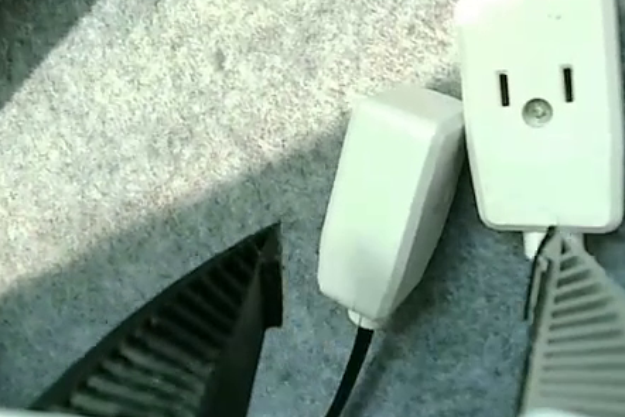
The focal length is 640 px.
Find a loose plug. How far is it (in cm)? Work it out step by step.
Position in the image: (385, 204)
Endpoints: (359, 326), (418, 90)
Size in the image = √((418 − 359)² + (326 − 90)²) = 243 px
Real size ≈ 5.9 cm
Depth = focal length × real size / size in the image = 640 × 5.9 / 243 = 15.5 cm
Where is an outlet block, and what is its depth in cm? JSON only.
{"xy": [540, 103], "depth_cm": 12.7}
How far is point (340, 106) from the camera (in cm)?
16.8
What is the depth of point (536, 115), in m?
0.128
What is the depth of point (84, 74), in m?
0.208
